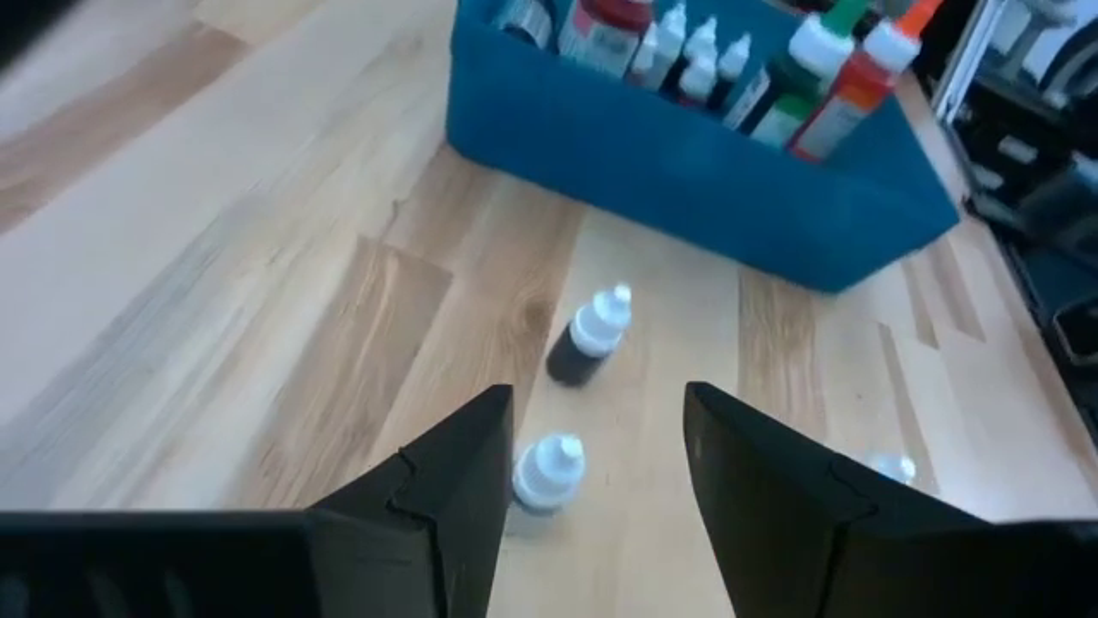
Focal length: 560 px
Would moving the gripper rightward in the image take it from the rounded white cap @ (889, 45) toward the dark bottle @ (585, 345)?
No
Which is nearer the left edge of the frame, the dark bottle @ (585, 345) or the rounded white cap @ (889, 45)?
The dark bottle
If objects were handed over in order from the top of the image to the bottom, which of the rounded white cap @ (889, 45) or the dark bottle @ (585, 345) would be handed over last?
The dark bottle
